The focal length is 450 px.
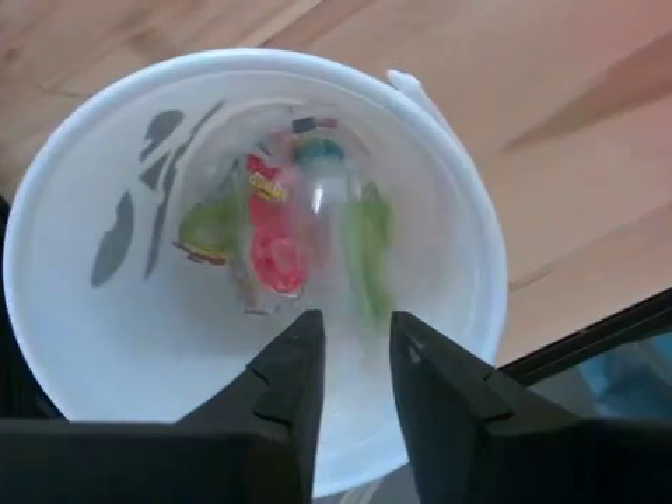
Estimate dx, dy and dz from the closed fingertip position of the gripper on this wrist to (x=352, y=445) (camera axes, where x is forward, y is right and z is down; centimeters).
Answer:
(5.3, 0.0, 5.0)

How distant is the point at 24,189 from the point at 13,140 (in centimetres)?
14.0

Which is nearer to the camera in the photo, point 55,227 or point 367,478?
point 55,227

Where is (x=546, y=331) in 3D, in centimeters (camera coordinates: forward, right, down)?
(27.2, 12.5, 4.7)

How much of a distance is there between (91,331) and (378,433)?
0.11 meters

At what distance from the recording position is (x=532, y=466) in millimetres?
50

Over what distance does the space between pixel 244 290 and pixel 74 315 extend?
8.9cm

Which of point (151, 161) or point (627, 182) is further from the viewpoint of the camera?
point (627, 182)

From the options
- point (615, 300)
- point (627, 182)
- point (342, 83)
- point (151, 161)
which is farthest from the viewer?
point (615, 300)

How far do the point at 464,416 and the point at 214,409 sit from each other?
3.6cm

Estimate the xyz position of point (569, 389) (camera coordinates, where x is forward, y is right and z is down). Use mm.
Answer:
(285, 145, 86)

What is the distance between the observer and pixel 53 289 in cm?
14.1

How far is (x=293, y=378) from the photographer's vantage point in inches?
2.79

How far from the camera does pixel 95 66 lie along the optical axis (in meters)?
0.21

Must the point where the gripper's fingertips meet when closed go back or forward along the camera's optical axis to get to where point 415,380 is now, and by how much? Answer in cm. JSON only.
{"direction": "back", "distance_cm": 2.3}

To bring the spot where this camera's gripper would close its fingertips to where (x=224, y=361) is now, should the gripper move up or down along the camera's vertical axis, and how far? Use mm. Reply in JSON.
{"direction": "down", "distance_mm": 32}

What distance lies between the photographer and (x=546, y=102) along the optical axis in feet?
0.73

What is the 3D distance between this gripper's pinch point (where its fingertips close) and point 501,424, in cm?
5.3

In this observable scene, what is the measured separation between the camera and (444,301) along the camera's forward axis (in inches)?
6.25

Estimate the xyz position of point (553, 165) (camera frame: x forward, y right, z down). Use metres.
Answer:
(0.236, 0.111, -0.044)

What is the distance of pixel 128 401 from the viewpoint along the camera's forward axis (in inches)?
6.40

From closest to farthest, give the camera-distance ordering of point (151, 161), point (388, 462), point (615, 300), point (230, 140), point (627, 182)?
point (388, 462) → point (151, 161) → point (230, 140) → point (627, 182) → point (615, 300)

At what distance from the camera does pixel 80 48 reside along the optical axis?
0.681 feet

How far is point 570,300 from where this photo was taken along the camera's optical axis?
26.5 centimetres

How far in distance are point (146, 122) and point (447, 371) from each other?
11.9cm

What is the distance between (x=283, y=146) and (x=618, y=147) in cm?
17.0
